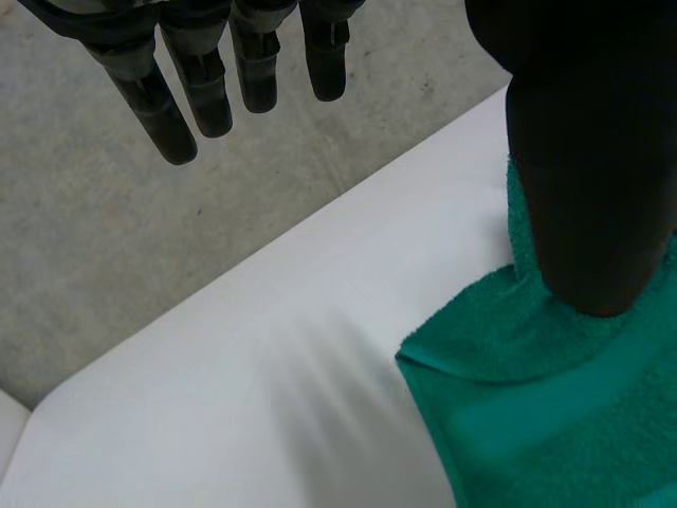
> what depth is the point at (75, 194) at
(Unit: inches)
21
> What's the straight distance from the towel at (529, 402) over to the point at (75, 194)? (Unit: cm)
57
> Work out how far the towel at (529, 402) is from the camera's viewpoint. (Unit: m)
0.25
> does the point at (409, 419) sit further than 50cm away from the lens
No.
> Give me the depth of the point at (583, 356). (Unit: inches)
10
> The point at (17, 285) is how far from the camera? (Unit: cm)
54
